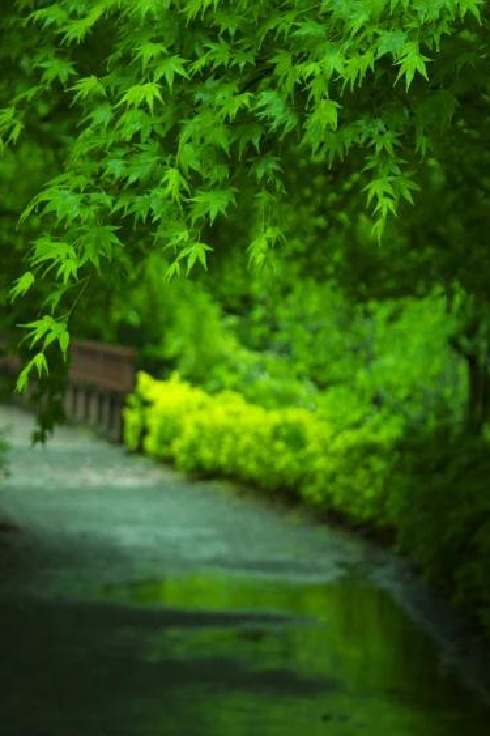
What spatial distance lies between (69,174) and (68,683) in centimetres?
632

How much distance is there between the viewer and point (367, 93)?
18.2 feet

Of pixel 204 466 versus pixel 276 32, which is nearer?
pixel 276 32

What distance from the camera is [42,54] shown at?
6.77 metres

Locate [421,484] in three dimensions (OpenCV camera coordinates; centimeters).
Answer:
(140, 92, 1440)

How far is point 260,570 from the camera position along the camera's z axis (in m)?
15.8

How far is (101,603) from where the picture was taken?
46.0ft

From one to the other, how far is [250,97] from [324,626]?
8.28 m

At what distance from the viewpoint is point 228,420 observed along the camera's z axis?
21838 millimetres

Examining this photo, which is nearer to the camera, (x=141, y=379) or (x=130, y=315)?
(x=130, y=315)

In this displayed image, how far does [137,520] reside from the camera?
18.8 meters

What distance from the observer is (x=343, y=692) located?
1111 cm

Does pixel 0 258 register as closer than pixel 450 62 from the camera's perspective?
No

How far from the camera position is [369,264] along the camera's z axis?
12614 mm

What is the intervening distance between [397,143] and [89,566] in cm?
1091

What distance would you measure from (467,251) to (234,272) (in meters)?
5.45

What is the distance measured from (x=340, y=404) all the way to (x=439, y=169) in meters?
9.36

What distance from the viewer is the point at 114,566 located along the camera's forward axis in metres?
15.8

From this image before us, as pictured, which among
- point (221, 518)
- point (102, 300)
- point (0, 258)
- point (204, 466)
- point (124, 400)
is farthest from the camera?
point (124, 400)

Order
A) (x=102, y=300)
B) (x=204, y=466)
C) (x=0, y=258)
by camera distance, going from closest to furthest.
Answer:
(x=0, y=258), (x=102, y=300), (x=204, y=466)

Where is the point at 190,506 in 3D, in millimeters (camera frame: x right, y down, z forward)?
(-607, 1531, 20110)

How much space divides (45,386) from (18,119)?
324 centimetres

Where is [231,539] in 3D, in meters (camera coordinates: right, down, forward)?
(-0.13, 1.66, 17.60)
